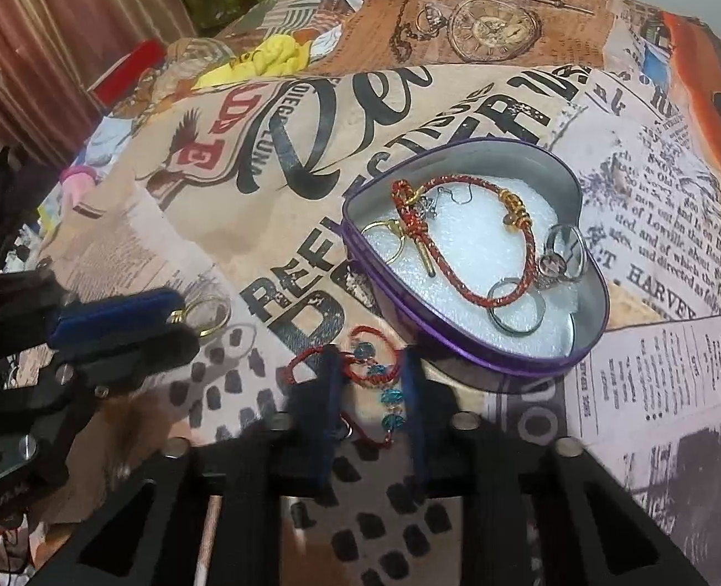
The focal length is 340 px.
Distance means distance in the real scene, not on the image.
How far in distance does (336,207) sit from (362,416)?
0.342 feet

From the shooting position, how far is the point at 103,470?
100 millimetres

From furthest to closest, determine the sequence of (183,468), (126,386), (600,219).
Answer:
(600,219)
(126,386)
(183,468)

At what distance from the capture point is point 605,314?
0.298 feet

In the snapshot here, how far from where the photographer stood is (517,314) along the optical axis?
0.107m

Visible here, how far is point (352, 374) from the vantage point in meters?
0.121

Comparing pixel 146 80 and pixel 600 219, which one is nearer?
pixel 600 219

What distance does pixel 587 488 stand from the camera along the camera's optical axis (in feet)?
0.169

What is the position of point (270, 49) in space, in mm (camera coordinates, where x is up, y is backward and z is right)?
(391, -437, -148)

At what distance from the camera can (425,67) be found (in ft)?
0.776

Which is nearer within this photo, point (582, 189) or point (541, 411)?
point (541, 411)

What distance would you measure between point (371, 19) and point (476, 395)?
0.550 metres

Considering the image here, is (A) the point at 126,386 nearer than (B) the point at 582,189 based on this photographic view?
Yes

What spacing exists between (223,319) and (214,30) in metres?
1.727

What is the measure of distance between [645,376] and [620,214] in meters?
0.085

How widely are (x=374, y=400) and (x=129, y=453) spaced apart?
0.334ft

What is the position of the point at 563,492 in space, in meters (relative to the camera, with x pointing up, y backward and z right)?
(-0.042, -0.052, 0.041)

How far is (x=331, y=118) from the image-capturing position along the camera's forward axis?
210 mm

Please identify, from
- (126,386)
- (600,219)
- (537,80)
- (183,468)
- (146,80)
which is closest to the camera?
(183,468)

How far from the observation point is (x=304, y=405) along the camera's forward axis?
9.1cm

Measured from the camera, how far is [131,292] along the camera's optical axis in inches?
6.04

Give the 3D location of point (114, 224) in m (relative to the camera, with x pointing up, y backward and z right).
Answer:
(0.043, -0.181, -0.164)

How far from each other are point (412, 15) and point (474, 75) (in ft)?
0.849
